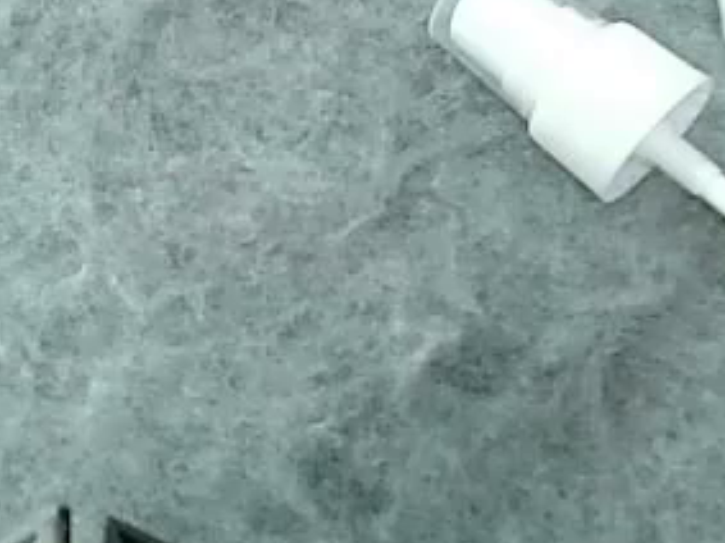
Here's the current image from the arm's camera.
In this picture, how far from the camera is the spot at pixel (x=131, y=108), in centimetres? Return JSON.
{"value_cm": 19.7}

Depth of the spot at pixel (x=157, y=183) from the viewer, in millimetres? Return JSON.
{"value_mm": 192}

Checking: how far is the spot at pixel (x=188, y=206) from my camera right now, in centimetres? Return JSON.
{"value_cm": 19.0}

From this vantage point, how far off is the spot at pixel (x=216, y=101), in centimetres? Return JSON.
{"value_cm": 19.9}

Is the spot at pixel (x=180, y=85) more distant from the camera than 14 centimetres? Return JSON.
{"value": true}

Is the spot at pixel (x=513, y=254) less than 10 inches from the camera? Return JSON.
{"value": true}

